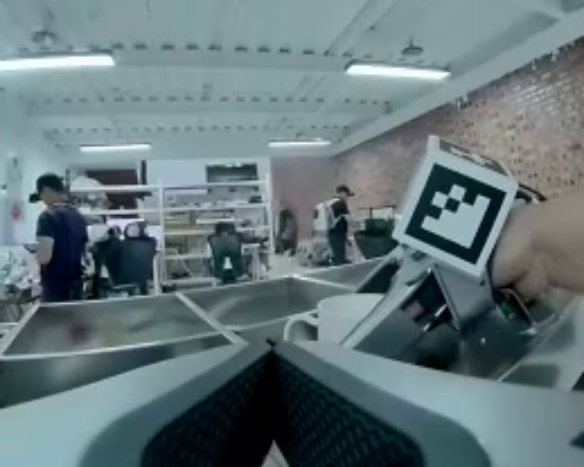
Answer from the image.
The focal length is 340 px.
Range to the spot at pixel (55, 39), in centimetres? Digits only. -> 193.3
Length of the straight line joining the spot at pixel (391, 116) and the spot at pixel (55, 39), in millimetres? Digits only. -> 3831
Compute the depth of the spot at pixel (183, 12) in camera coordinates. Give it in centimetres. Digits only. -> 237.7
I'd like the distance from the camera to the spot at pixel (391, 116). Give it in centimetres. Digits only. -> 418.9
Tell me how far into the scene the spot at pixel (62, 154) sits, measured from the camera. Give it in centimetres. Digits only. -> 442.0
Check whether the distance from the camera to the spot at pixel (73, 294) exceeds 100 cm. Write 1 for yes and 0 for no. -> 1
